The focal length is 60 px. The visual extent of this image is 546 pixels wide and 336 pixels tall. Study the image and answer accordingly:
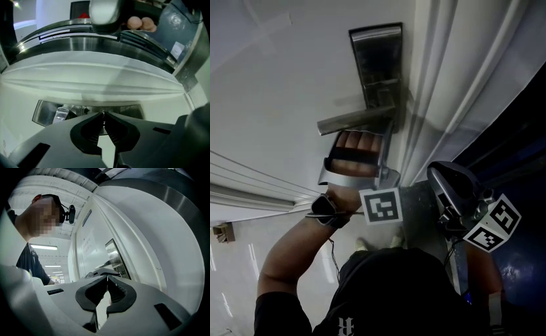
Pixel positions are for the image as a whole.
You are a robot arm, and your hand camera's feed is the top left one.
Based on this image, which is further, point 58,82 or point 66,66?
point 66,66

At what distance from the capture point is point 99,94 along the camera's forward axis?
133 mm

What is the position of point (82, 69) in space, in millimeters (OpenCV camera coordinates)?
(-66, -45, 155)

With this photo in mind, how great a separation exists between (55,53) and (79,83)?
0.33 m

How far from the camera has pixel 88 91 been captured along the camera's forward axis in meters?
0.13

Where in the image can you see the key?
[103,120]

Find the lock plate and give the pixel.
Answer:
[49, 111]

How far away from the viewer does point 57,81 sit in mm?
126

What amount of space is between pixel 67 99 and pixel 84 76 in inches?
3.01

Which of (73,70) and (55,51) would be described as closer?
(73,70)

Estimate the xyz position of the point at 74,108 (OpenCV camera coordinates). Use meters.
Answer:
(-0.070, 0.057, 0.111)

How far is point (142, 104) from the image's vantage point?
0.16m

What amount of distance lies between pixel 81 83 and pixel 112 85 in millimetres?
82

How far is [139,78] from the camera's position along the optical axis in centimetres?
18.5

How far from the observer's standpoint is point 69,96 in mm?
124

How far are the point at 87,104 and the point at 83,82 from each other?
0.187 ft

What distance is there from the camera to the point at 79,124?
0.06 meters

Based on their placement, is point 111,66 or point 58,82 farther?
point 111,66

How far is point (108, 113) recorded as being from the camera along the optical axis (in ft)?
0.32
